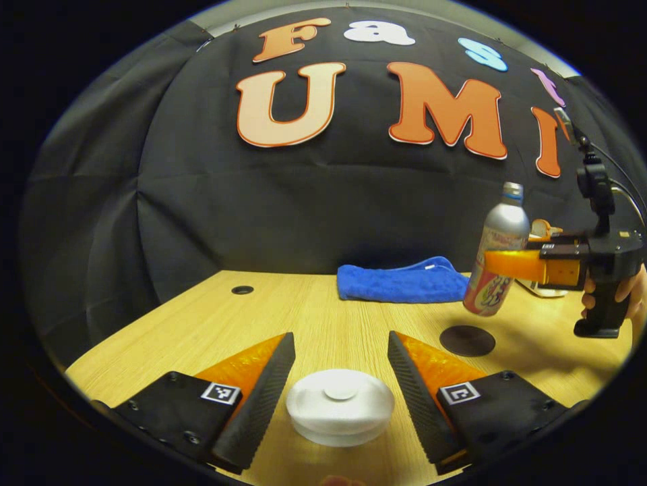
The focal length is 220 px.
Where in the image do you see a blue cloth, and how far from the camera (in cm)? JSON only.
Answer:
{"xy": [404, 281], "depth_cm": 44.9}

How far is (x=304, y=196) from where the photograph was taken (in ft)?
1.758

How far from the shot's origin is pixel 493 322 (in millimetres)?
275

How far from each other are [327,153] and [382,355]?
497 millimetres

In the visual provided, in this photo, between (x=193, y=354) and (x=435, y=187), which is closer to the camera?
(x=193, y=354)

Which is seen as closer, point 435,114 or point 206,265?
point 435,114

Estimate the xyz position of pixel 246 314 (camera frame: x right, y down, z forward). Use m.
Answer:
(-0.154, 0.158, 0.386)

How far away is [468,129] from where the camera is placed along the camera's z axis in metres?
0.394

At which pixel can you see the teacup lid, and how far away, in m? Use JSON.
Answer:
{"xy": [341, 407], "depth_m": 0.112}

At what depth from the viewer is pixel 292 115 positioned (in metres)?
0.473

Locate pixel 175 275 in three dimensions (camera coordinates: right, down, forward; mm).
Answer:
(-492, 116, 585)

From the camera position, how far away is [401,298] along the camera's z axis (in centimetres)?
40.7

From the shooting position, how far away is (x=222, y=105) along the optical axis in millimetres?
469

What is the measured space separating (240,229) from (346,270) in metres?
0.320

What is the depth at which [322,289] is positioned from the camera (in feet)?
1.682

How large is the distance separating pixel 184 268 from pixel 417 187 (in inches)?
29.09

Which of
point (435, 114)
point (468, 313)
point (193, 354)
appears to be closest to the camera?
point (193, 354)

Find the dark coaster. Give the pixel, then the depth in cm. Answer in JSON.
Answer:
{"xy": [466, 341], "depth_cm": 24.0}

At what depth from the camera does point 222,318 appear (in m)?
0.361

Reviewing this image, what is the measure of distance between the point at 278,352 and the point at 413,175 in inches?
20.43
